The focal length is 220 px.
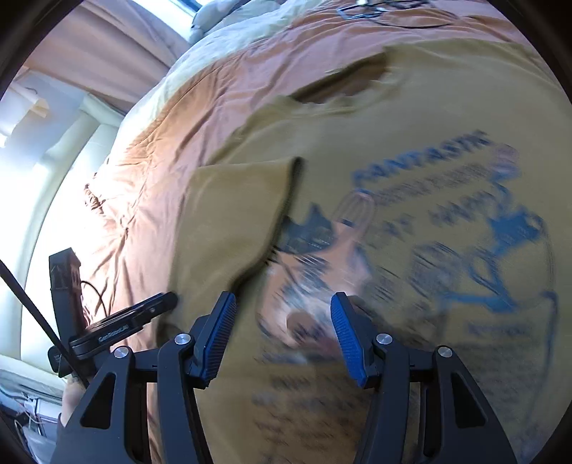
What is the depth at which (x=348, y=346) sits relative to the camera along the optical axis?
86 millimetres

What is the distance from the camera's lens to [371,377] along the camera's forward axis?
0.062m

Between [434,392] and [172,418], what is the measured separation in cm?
8.2

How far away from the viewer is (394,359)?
2.49 inches

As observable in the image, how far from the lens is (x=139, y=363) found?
0.066 m

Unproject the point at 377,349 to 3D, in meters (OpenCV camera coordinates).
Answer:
(0.038, 0.041, 0.072)

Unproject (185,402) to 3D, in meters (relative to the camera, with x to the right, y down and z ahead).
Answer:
(-0.026, 0.046, 0.047)

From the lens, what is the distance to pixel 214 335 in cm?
8.3

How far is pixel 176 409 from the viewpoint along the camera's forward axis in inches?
1.71

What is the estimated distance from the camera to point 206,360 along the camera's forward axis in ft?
0.232

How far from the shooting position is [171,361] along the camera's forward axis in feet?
0.210

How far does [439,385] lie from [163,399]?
0.285 ft

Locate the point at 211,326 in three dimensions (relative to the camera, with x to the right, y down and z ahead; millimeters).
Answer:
(-29, 36, 88)

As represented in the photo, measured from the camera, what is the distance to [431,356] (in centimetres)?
6.4
